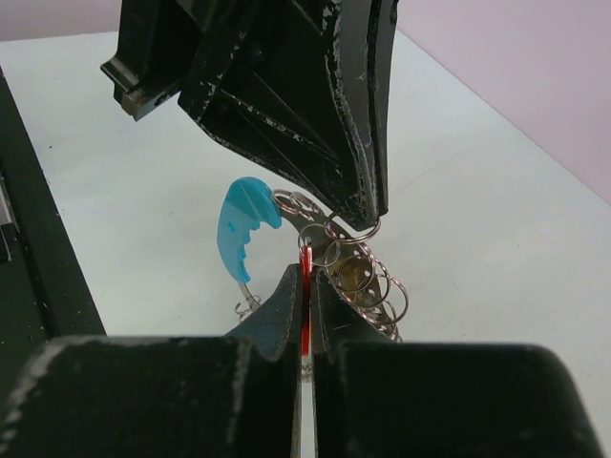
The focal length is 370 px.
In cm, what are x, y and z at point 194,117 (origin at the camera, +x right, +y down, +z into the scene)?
(-4.3, -4.2, 13.8)

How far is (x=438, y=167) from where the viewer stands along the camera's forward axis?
0.556 metres

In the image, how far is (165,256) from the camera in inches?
14.64

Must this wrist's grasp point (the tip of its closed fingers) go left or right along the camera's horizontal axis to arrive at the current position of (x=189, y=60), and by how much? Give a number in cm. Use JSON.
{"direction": "left", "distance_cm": 3.9}

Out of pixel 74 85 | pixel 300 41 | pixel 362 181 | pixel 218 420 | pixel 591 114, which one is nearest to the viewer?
pixel 218 420

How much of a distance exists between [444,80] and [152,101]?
718 mm

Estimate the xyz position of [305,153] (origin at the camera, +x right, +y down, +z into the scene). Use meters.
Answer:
(-0.002, -0.031, 0.146)

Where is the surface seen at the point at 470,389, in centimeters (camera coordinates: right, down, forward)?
(1.4, 1.4, 3.2)

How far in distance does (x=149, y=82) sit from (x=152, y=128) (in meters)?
0.392

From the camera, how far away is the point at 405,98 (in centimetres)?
65.0

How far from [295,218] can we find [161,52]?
0.091 meters

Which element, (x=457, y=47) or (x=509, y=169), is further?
(x=457, y=47)

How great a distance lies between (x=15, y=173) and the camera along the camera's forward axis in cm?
39.1

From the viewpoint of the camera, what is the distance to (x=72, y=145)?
42.9 cm

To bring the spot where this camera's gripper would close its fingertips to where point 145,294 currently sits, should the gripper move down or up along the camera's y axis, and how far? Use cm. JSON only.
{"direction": "down", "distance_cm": 4.1}

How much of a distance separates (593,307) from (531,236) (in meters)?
0.112

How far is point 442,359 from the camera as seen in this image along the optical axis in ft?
0.110

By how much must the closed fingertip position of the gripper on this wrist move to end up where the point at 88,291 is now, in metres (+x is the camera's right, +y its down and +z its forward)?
(-0.199, 0.037, 0.185)

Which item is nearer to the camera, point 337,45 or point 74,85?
point 337,45

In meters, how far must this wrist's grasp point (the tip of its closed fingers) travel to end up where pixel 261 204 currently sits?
0.055

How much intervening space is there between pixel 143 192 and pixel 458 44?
2.104ft

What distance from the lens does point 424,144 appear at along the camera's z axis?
1.906 ft

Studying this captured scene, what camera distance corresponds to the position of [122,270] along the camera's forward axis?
353mm

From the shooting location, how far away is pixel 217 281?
368 millimetres

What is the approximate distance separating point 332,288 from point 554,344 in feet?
1.341

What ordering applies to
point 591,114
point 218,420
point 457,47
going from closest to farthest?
1. point 218,420
2. point 591,114
3. point 457,47

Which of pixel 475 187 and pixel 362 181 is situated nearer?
pixel 362 181
